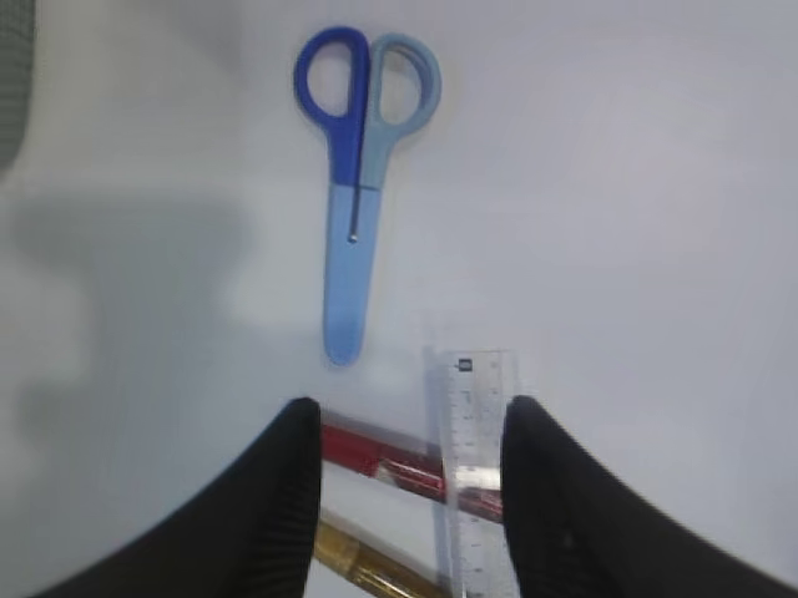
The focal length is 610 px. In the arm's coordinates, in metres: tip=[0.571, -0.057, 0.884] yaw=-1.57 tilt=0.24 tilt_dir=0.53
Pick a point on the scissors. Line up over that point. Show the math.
Scissors: at (362, 140)
Where the gripper would land: (444, 311)
Gap right in the image ~ -0.031 m
Gap up in the image ~ 0.065 m
Image right, in the arm's axes = (cos(yaw), sin(yaw)) = (cos(-1.57), sin(-1.57)) = (0.001, -1.000)
Image up, in the arm's axes = (-sin(yaw), cos(yaw)) = (1.000, 0.001)
Move = gap right * image right + gap up * image up = -0.031 * (0.001, -1.000) + 0.065 * (1.000, 0.001) = (0.065, 0.031) m
New position = tip + move = (0.571, -0.057) + (0.065, 0.031) = (0.636, -0.026) m
Distance to move = sqrt(0.065**2 + 0.031**2) = 0.072 m
Lined up to begin with (within 0.02 m)? 0.072 >= 0.02, so no
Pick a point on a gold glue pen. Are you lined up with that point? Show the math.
Gold glue pen: at (355, 561)
Where the gripper would land: (444, 311)
Gap right in the image ~ -0.032 m
Gap up in the image ~ -0.099 m
Image right, in the arm's axes = (cos(yaw), sin(yaw)) = (cos(-1.57), sin(-1.57)) = (0.001, -1.000)
Image up, in the arm's axes = (-sin(yaw), cos(yaw)) = (1.000, 0.001)
Move = gap right * image right + gap up * image up = -0.032 * (0.001, -1.000) + (-0.099) * (1.000, 0.001) = (-0.099, 0.032) m
New position = tip + move = (0.571, -0.057) + (-0.099, 0.032) = (0.472, -0.025) m
Distance to move = sqrt((-0.099)**2 + 0.032**2) = 0.104 m
Lined up (within 0.02 m)? 0.104 >= 0.02, so no
